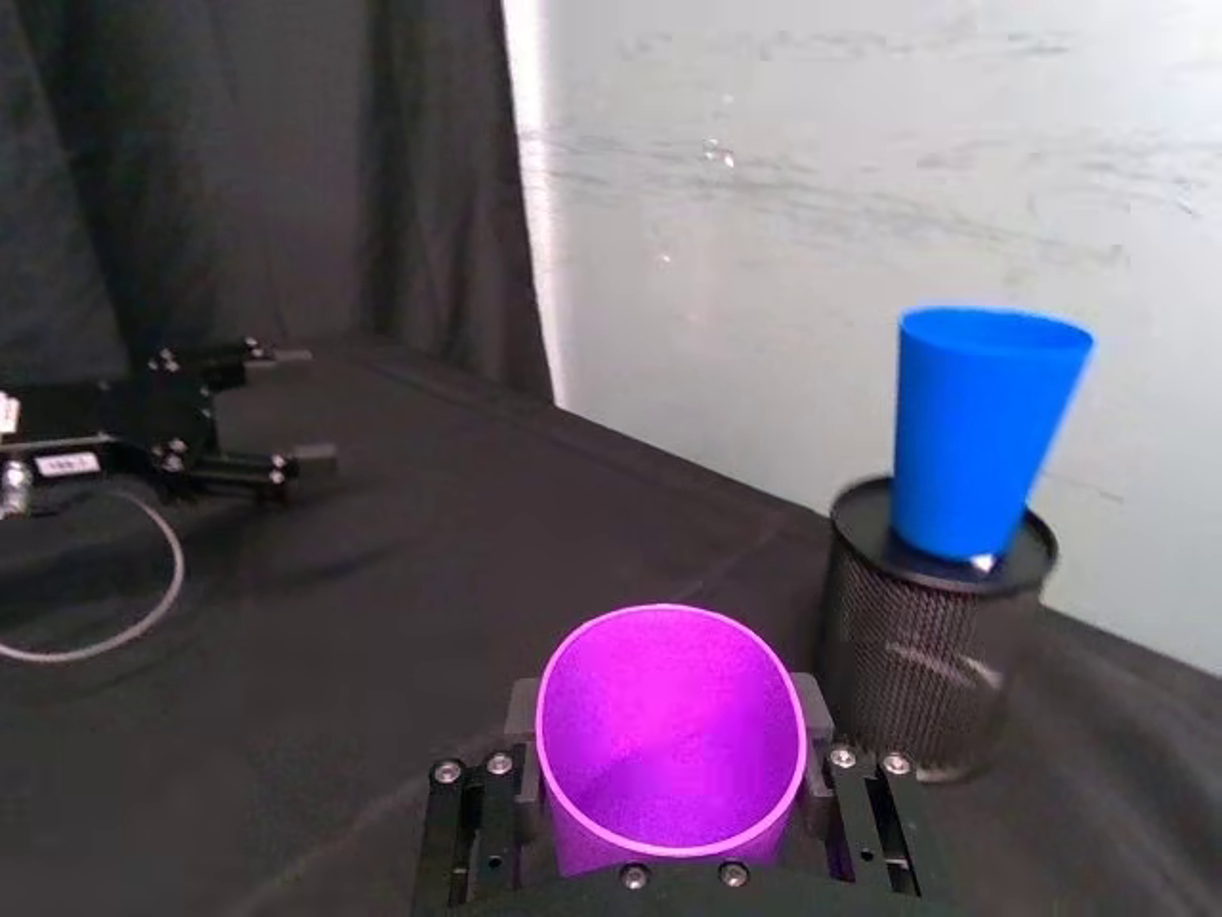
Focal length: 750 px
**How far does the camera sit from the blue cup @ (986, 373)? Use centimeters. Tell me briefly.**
The depth of the blue cup @ (986, 373) is 23.9 centimeters.

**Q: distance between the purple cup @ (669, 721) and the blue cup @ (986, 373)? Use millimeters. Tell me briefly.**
The real-world distance between the purple cup @ (669, 721) and the blue cup @ (986, 373) is approximately 154 millimeters.

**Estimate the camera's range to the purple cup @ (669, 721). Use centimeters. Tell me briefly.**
Relative to the camera, the purple cup @ (669, 721) sits at a depth of 17.1 centimeters.

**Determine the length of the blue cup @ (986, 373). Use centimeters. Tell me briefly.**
The real-world length of the blue cup @ (986, 373) comes to approximately 9.3 centimeters.

